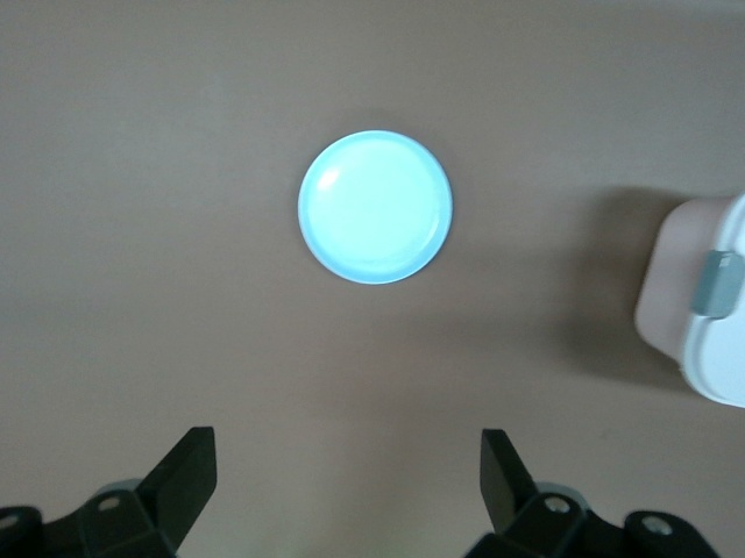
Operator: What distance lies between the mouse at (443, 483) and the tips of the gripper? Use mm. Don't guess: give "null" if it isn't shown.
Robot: null
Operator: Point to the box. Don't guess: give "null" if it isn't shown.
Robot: (710, 302)
